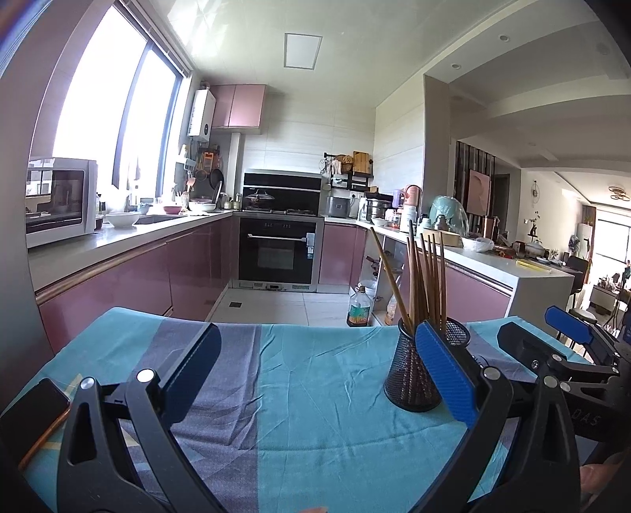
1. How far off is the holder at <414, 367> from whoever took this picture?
0.23 m.
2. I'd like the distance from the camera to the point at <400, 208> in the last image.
1.91 m.
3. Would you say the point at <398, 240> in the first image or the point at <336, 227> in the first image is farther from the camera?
The point at <336, 227> in the first image.
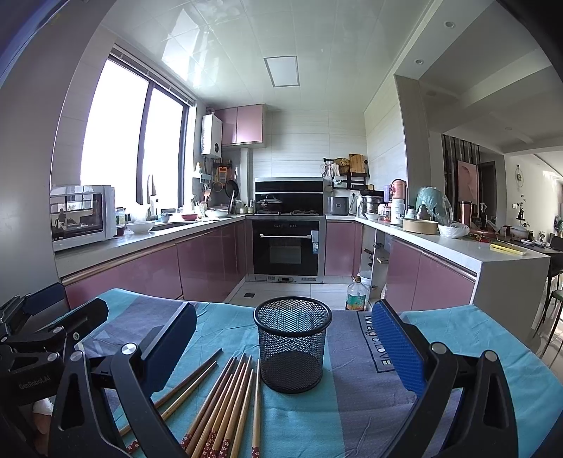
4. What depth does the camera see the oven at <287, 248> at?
2.42 m.
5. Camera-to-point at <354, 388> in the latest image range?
0.21 m.
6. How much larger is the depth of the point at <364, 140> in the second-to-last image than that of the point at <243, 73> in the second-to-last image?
0.85 m.
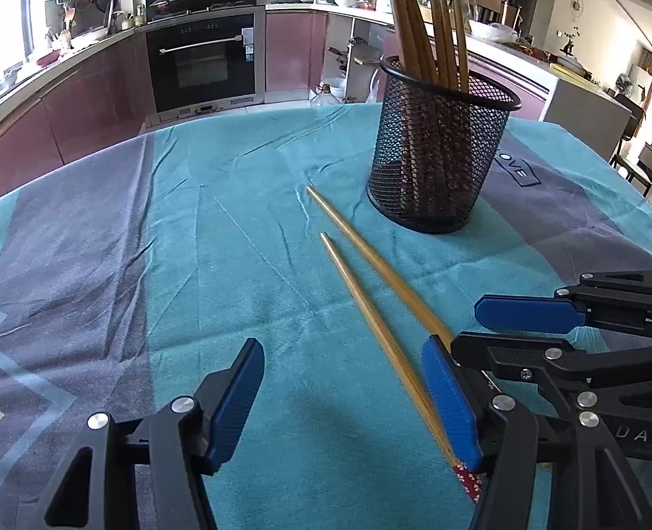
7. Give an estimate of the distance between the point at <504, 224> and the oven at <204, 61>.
2.22 m.
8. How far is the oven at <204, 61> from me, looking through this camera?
1.68 m.
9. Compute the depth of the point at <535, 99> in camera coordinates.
0.53 m.
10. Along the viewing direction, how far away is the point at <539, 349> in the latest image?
0.09 m.
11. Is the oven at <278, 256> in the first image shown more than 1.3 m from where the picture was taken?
Yes.
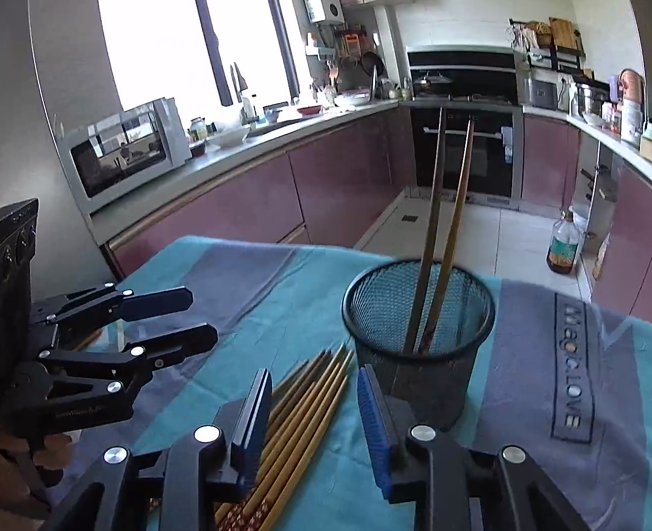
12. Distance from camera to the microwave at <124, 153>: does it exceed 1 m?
No.
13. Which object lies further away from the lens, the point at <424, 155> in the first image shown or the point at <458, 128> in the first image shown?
The point at <458, 128> in the first image shown.
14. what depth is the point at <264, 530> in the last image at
0.14 m.
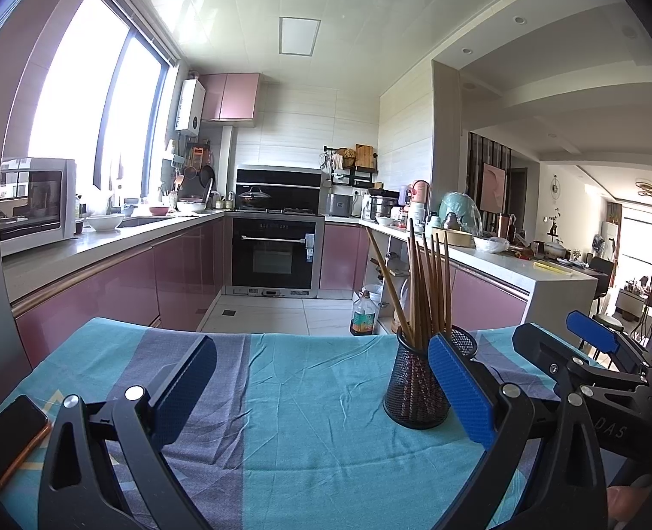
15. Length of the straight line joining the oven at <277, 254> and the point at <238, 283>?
0.45 m.
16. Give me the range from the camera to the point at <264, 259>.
2.34 m.
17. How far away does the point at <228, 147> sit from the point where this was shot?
2.45 m.
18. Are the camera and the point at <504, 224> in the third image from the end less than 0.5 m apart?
Yes.
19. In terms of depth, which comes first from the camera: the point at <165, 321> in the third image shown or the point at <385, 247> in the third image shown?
The point at <165, 321> in the third image shown.
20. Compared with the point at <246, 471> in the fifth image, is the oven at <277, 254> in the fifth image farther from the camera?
Yes.
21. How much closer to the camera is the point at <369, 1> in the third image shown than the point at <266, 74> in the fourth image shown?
0.58 m.
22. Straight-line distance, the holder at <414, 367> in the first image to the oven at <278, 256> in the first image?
2.20 m.
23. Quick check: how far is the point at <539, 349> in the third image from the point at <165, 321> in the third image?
0.17 m.
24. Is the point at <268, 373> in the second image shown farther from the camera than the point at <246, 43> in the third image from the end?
No.
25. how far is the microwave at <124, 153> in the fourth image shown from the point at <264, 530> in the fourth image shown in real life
0.93 m.
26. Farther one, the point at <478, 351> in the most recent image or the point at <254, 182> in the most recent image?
The point at <254, 182> in the most recent image.
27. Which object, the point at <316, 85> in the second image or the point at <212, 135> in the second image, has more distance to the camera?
The point at <212, 135> in the second image.
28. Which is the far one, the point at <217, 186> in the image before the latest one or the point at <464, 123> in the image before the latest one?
The point at <464, 123> in the image before the latest one.
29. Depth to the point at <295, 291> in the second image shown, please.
2.24 m.
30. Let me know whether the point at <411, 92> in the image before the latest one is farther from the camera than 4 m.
No.
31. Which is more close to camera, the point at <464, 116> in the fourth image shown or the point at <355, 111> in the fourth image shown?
The point at <355, 111> in the fourth image shown.
